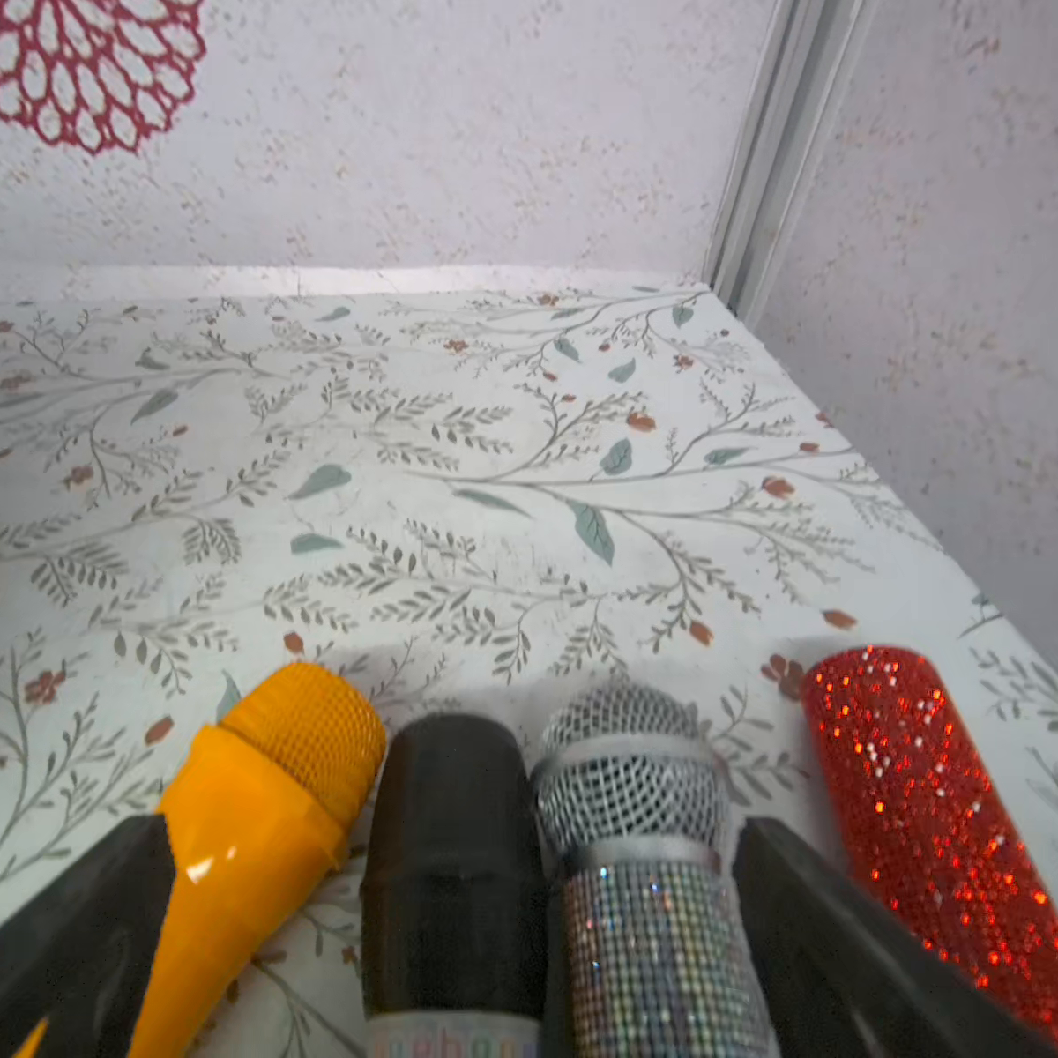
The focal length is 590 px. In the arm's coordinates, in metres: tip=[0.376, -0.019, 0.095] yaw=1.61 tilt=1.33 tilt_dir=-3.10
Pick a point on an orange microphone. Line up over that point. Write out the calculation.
Orange microphone: pixel (254, 826)
Where the gripper would land: (455, 953)
Error right in the image ~ -0.048 m
Error up in the image ~ 0.023 m
Image right, in the arm's axes = (cos(yaw), sin(yaw)) = (cos(1.61), sin(1.61)) = (-0.039, 0.999)
Image up, in the arm's axes = (-sin(yaw), cos(yaw)) = (-0.999, -0.039)
Move = error right * image right + error up * image up = -0.048 * (-0.039, 0.999) + 0.023 * (-0.999, -0.039) = (-0.021, -0.049) m
Goal = tip + move = (0.376, -0.019) + (-0.021, -0.049) = (0.355, -0.068) m
Length of the move = sqrt((-0.021)**2 + (-0.049)**2) = 0.053 m
Lined up already (within 0.02 m)? 0.053 >= 0.02, so no
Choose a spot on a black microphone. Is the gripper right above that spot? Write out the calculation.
Black microphone: pixel (452, 861)
Where the gripper would land: (455, 953)
Error right in the image ~ -0.001 m
Error up in the image ~ 0.017 m
Image right, in the arm's axes = (cos(yaw), sin(yaw)) = (cos(1.61), sin(1.61)) = (-0.039, 0.999)
Image up, in the arm's axes = (-sin(yaw), cos(yaw)) = (-0.999, -0.039)
Move = error right * image right + error up * image up = -0.001 * (-0.039, 0.999) + 0.017 * (-0.999, -0.039) = (-0.017, -0.002) m
Goal = tip + move = (0.376, -0.019) + (-0.017, -0.002) = (0.359, -0.021) m
Length of the move = sqrt((-0.017)**2 + (-0.002)**2) = 0.017 m
Lined up (within 0.02 m)? 0.017 < 0.02, so yes
